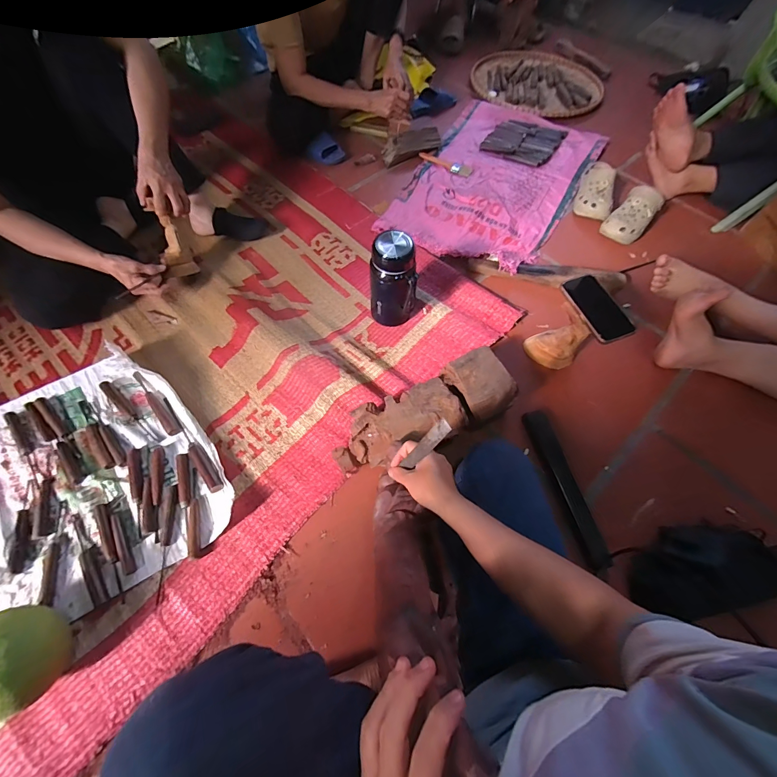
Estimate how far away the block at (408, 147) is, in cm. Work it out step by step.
Opposite edges: (382, 154), (439, 133)
True size ≈ 19.6 cm
Size in pixels = √((439 − 382)² + (154 − 133)²) = 61 px
Focal length ≈ 350 px
Depth = focal length × true size / size in pixels = 350 × 19.6 / 61 = 112.5 cm
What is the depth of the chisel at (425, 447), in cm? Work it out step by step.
Opposite edges: (403, 468), (448, 423)
True size ≈ 9.0 cm
Size in pixels = √((448 − 403)² + (468 − 423)²) = 64 px
Depth = focal length × true size / size in pixels = 350 × 9.0 / 64 = 49.2 cm
